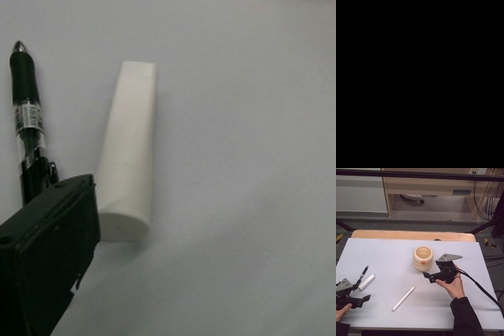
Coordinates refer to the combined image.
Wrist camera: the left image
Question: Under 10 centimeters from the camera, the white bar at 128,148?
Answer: no

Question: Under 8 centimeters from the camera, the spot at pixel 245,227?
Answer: no

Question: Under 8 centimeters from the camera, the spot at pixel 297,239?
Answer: no

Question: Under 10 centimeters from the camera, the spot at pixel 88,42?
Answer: no

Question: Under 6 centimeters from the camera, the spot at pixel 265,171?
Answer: no

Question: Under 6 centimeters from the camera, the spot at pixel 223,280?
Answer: no

